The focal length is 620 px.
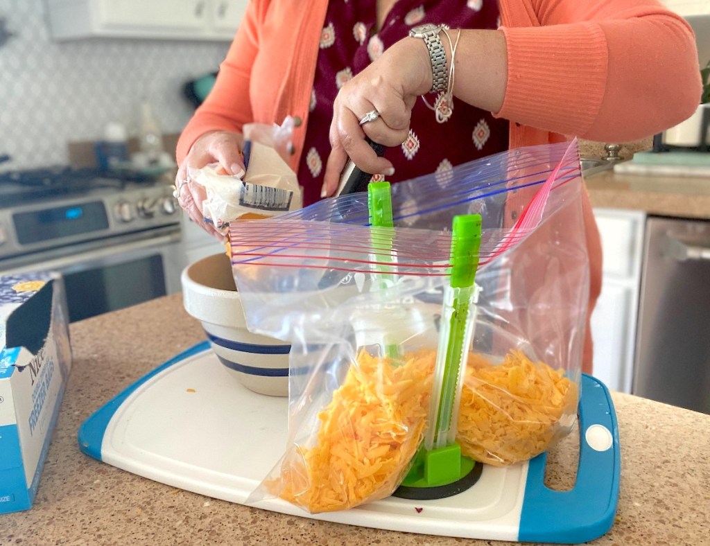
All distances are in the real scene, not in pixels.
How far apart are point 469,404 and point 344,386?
10 cm

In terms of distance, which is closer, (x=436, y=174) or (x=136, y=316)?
(x=436, y=174)

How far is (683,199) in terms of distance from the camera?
4.49 ft

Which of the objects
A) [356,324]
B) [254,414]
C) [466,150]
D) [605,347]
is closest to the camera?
[356,324]

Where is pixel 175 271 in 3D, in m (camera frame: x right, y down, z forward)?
(-0.64, 0.00, 2.21)

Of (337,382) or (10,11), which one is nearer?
(337,382)

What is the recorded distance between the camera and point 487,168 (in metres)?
0.55

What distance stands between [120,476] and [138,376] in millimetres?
201

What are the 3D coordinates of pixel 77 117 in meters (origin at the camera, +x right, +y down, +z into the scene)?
(-1.06, -0.60, 2.37)

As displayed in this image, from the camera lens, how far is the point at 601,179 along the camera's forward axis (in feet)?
5.35

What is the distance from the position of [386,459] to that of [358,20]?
589 mm

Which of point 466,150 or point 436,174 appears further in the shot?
point 466,150

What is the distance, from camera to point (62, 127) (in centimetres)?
234

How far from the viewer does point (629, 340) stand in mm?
1580

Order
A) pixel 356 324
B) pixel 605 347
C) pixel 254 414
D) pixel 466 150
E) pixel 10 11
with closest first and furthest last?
1. pixel 356 324
2. pixel 254 414
3. pixel 466 150
4. pixel 605 347
5. pixel 10 11

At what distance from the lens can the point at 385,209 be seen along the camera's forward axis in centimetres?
50

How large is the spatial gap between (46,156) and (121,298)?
70 cm

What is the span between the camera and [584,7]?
633mm

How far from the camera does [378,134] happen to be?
0.54 m

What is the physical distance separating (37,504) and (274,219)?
11.6 inches

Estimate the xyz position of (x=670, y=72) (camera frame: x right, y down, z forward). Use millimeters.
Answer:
(295, -188, 579)

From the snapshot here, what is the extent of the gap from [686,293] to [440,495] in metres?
1.24

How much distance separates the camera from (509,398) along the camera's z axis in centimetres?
46
